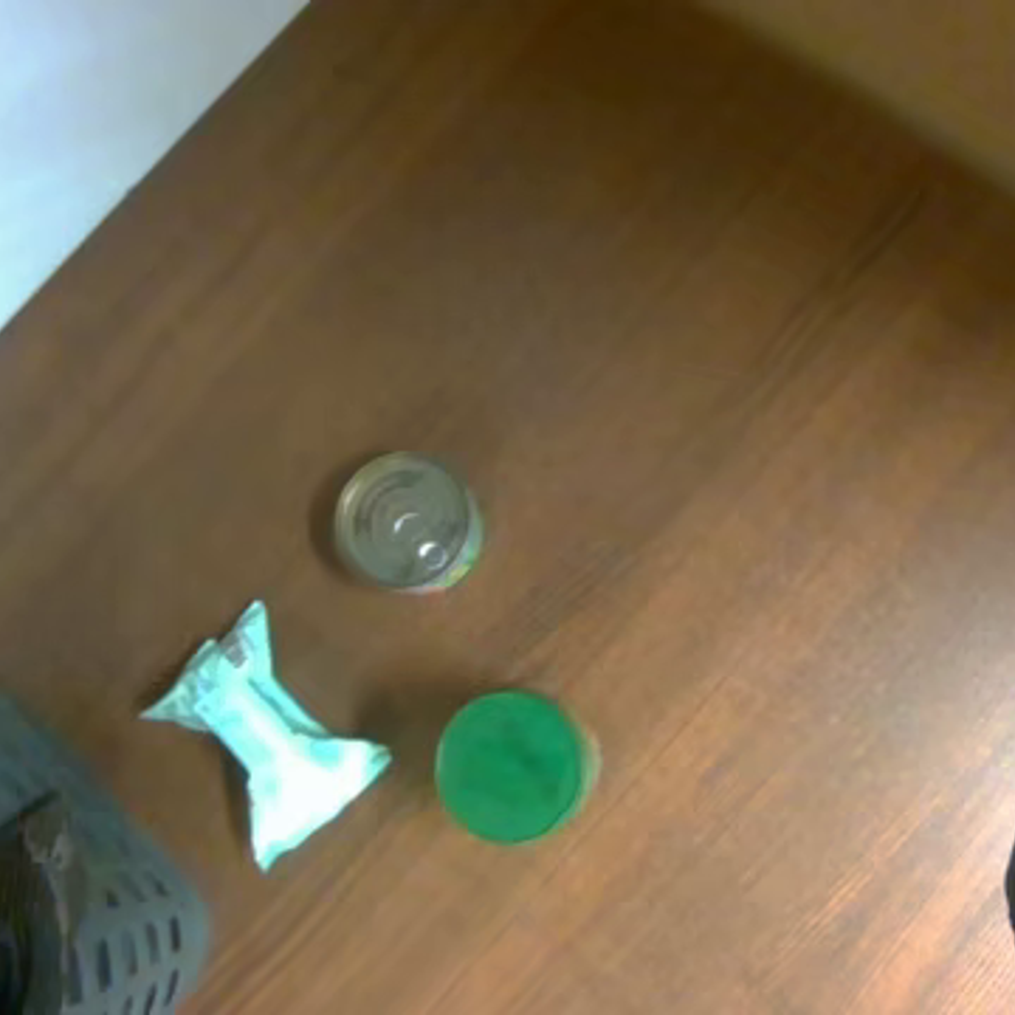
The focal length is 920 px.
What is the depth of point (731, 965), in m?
0.448
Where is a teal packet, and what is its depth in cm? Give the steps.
Position in the image: (311, 771)
Opposite edges: (193, 657), (331, 817)
Apparent span = √((331 - 193)² + (817 - 657)²) = 211 px
Real span ≈ 11.3 cm
Distance from the camera = focal length × real span / apparent span = 920 × 11.3 / 211 = 49.3 cm
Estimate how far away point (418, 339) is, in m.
0.551
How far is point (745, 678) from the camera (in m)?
0.479
